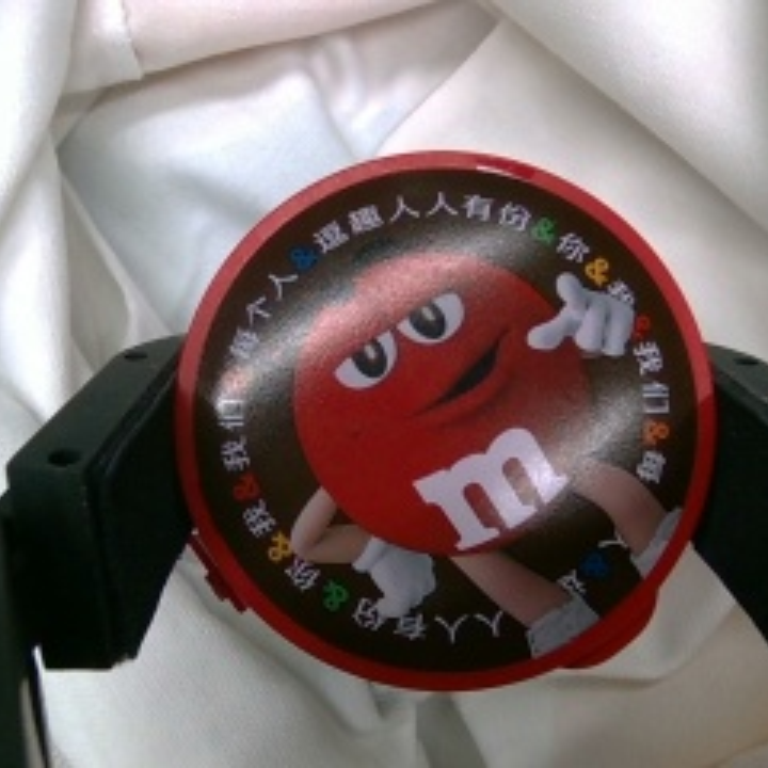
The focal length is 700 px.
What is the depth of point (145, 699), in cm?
12.5
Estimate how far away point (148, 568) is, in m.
0.08
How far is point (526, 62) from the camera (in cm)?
18.0
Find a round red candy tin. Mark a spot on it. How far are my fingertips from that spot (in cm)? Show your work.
Where the fingertips would meet: pixel (449, 396), depth ≈ 11.2 cm
Round red candy tin: pixel (446, 392), depth ≈ 7.0 cm
Ahead = object depth - fingertip depth = 7.0 - 11.2 = -4.2 cm
Right of the fingertips ≈ -0.4 cm
Down from the fingertips ≈ -0.1 cm
Total distance = √(ahead² + right² + down²) = √((-4.2)² + (-0.4)² + (-0.1)²) = 4.2 cm
